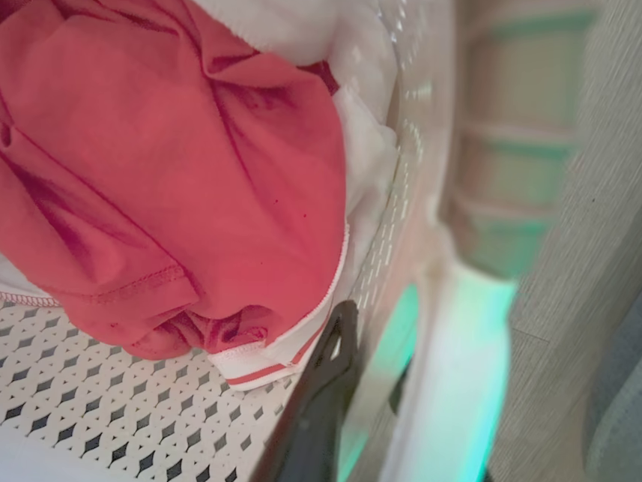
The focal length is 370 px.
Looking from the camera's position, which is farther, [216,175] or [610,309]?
[610,309]

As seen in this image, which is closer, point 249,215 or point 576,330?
point 249,215

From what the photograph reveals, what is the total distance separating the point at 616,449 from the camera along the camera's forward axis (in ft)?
0.520

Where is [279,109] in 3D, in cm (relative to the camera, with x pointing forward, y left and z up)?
(15.9, 1.7, 5.4)

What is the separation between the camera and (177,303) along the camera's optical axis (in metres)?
0.179

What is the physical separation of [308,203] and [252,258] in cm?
3.7

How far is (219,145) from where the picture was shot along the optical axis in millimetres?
156

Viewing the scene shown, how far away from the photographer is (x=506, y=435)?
1.024ft

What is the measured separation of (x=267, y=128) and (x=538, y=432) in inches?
13.17

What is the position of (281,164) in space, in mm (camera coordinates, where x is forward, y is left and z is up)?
(160, 16, 32)

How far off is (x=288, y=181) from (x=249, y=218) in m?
0.023

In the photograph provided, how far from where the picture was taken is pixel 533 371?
0.293 m

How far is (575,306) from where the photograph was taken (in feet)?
0.902

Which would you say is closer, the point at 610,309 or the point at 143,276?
the point at 143,276

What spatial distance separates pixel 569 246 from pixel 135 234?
292 millimetres

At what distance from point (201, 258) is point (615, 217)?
291 millimetres

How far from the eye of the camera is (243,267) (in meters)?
0.175

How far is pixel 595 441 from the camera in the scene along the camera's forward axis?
0.575 ft

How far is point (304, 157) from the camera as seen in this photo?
15.6 cm

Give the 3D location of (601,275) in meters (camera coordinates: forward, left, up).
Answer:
(0.265, -0.220, -0.027)
